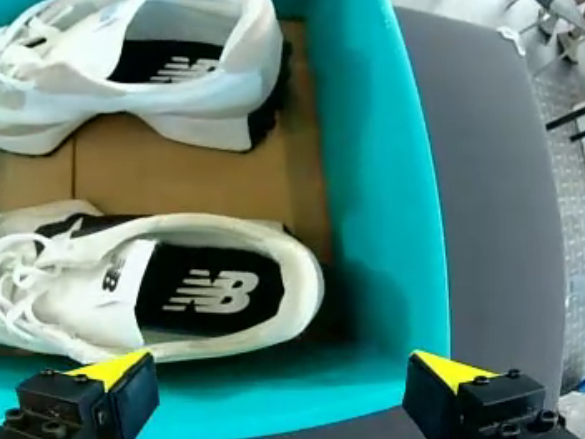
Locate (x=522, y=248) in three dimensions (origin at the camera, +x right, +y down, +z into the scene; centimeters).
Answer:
(25.6, 3.0, 32.8)

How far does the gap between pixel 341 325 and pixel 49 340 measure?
8.17 inches

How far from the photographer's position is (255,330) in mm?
165

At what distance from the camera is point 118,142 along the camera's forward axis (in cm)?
25.5

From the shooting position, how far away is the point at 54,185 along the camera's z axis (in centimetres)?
24.0

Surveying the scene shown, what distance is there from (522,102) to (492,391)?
1.396 ft

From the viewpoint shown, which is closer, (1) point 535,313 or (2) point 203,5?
(2) point 203,5

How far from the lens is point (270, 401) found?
14.5 centimetres

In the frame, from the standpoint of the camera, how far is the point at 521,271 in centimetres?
32.4

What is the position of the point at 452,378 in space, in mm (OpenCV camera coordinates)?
(45, 44, 83)

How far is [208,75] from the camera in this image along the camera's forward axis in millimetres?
179

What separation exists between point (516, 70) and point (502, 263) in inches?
10.18

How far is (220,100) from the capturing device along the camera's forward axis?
202 mm

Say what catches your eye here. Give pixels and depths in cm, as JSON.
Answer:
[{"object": "shoebox", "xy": [401, 153], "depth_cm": 17.2}]

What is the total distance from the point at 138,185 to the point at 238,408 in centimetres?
18.7

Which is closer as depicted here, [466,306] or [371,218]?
[371,218]

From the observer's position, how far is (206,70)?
0.751 feet

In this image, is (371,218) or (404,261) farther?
(371,218)
